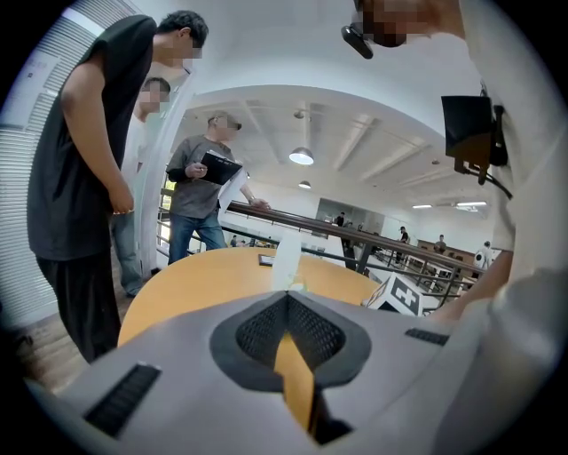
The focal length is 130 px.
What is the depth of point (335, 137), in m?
2.347
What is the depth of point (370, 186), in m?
3.818
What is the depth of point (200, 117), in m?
1.830
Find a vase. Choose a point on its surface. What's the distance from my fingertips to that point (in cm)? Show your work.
Where the fingertips would meet: pixel (292, 290), depth ≈ 11.0 cm
Vase: pixel (287, 260), depth ≈ 25.6 cm
Ahead = object depth - fingertip depth = 25.6 - 11.0 = 14.6 cm
Right of the fingertips ≈ 0.0 cm
Down from the fingertips ≈ 1.0 cm
Distance = √(ahead² + right² + down²) = √(14.6² + 0.0² + 1.0²) = 14.6 cm
